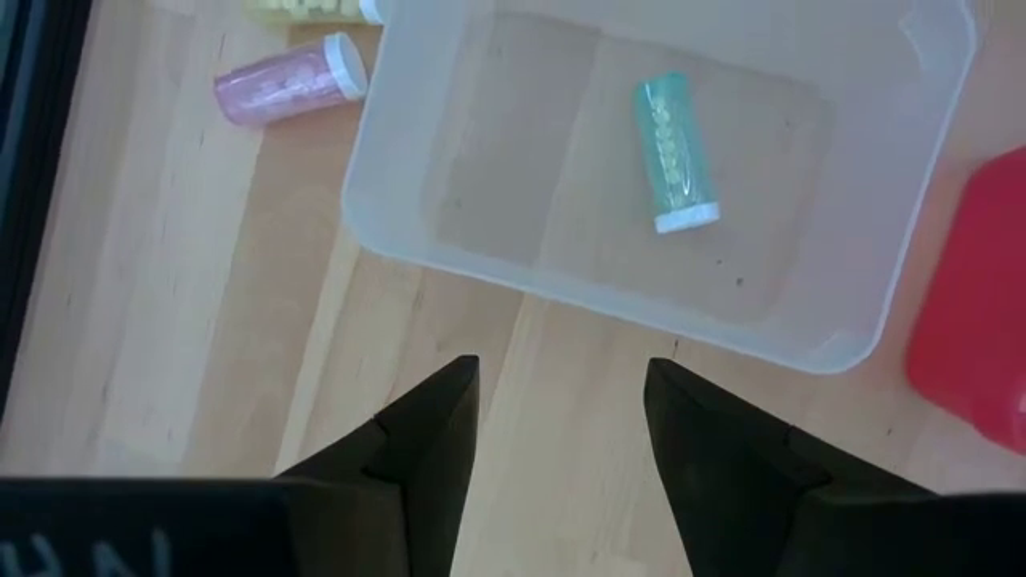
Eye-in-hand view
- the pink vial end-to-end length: 6.7 cm
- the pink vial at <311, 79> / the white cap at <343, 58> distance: 1.7 cm
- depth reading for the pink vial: 22.6 cm
